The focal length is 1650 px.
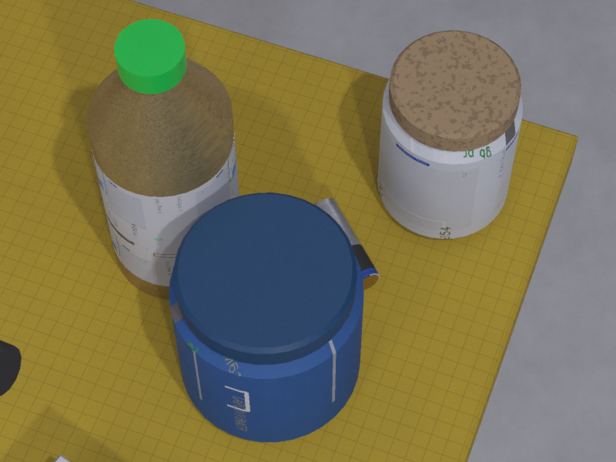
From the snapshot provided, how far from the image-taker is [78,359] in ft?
2.675

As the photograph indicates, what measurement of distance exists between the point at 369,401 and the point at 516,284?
0.325 feet

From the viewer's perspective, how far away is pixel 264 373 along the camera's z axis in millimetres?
723

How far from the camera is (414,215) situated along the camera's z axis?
829mm

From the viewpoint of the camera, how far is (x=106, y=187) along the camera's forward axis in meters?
0.760

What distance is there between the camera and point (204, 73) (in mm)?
737

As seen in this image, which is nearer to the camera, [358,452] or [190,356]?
[190,356]

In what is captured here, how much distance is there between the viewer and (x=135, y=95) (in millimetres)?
710

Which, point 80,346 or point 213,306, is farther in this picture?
point 80,346

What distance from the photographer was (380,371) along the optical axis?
0.811m

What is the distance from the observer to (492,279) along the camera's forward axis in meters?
0.836

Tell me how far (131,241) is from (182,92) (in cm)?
10.4

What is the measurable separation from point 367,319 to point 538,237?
3.96 inches

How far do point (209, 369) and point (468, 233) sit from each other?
176mm

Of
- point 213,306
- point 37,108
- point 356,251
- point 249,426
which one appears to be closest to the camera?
point 213,306

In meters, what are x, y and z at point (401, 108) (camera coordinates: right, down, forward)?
(0.044, -0.057, 0.772)

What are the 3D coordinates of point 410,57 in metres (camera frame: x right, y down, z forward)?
(0.049, -0.083, 0.785)
